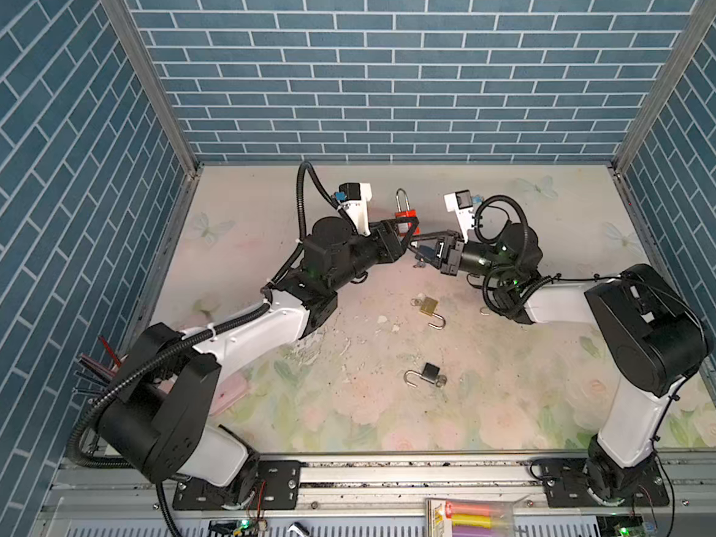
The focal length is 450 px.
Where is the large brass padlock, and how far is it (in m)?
(428, 304), 0.968 m
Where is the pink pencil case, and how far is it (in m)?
(236, 385), 0.829 m
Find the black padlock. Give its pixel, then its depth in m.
(432, 373), 0.864 m
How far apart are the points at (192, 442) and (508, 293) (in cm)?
50.4
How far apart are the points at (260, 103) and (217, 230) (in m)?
0.329
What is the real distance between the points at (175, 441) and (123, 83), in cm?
81.6
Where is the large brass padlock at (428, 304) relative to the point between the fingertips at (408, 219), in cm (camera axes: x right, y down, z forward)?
5.0, 18.6, 14.8
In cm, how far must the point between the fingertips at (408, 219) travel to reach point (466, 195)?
11.2
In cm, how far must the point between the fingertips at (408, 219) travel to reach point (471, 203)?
11.6
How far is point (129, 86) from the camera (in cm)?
99.3
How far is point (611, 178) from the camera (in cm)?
122.6
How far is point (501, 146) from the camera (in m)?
1.241
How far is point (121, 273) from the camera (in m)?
0.956
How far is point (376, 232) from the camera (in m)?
0.726
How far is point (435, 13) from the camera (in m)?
0.943
